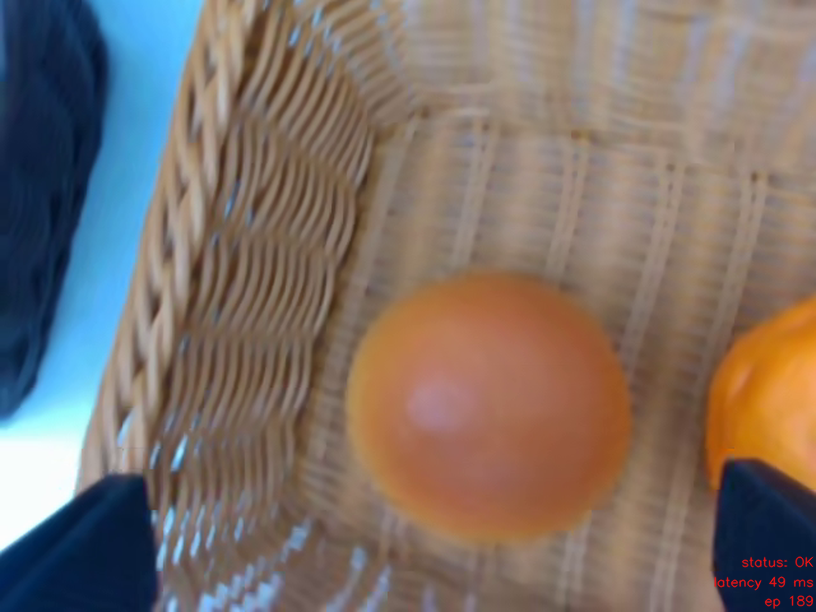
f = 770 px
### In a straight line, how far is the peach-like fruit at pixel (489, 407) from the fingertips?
5.9 centimeters

